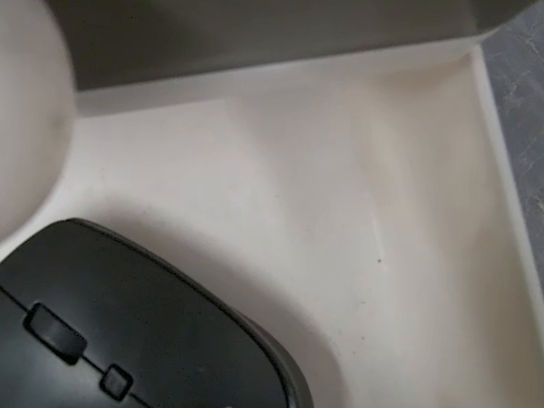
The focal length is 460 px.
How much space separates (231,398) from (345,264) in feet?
0.189

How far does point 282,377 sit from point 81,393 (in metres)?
0.050

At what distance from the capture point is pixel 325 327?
145 millimetres

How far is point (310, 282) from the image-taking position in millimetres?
146

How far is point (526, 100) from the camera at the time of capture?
286 millimetres

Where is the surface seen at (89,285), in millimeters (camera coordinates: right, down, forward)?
(-46, 19, 110)

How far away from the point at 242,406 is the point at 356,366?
0.158 ft

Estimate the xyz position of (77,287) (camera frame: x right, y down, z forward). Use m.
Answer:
(-0.050, 0.020, 0.109)

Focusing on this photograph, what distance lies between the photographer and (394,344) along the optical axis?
0.494 ft

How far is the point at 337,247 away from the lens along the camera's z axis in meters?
0.150

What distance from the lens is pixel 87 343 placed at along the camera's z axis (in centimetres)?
10.6

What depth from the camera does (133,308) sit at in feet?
0.361

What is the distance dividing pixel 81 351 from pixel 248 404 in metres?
0.043

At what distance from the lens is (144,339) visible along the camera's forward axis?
10.8 cm

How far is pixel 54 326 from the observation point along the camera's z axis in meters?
0.105

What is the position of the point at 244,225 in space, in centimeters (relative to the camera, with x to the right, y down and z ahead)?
(-0.9, 0.6, 14.2)
